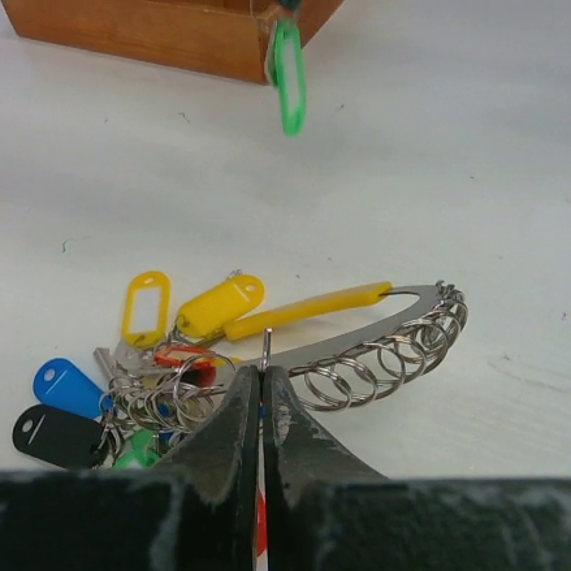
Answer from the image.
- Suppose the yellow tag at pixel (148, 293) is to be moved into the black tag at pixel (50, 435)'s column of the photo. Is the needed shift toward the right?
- no
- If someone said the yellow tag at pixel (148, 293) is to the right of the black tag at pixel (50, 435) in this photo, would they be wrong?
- no
